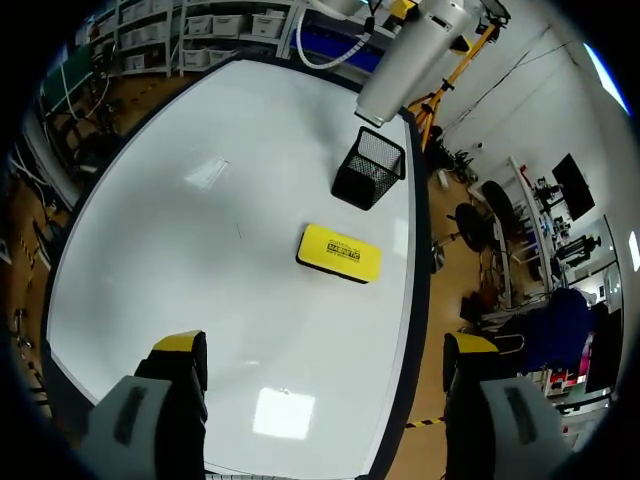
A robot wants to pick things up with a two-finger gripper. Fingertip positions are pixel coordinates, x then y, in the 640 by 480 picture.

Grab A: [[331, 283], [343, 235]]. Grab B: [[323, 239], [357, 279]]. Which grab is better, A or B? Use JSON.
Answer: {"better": "A", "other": "too_narrow"}

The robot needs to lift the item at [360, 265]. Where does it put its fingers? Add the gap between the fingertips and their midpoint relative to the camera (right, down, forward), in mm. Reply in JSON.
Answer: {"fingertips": [[329, 286], [335, 228]], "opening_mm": 85, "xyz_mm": [10, 15, 287]}

